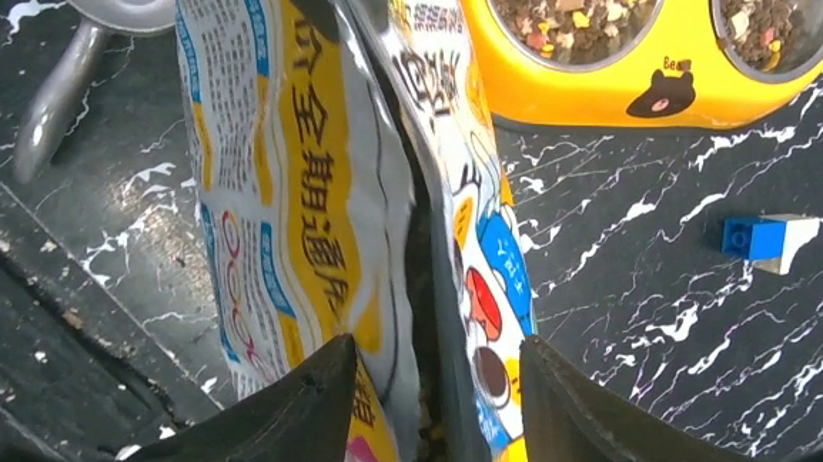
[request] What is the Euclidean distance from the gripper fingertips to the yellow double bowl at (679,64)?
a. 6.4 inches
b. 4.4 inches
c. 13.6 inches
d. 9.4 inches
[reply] c.
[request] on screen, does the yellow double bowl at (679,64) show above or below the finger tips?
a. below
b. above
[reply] b.
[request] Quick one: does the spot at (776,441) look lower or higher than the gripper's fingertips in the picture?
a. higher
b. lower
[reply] b.
